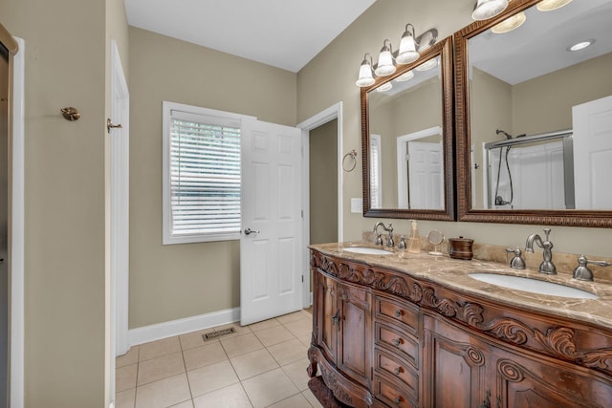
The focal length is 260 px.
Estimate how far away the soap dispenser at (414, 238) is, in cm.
160.7
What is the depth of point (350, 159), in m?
2.27
